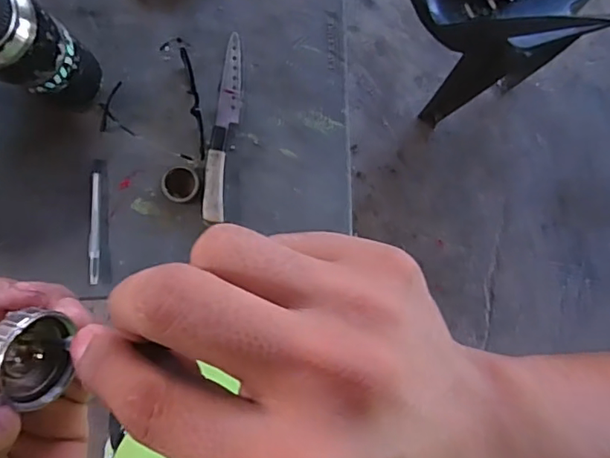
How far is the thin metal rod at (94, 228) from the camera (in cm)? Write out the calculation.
Edge pixels: (94, 171), (93, 285)
Actual size across the line of sight: about 13.5 cm
Size in the image = sqrt((94 - 93)^2 + (285 - 171)^2) = 114 px
Focal length: about 550 px
Depth = focal length * actual size / size in the image = 550 * 13.5 / 114 = 65.1 cm
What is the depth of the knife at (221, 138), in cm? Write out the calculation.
Edge pixels: (237, 32), (208, 223)
Actual size across the line of sight: about 23.3 cm
Size in the image = sqrt((237 - 208)^2 + (223 - 32)^2) = 193 px
Depth = focal length * actual size / size in the image = 550 * 23.3 / 193 = 66.4 cm
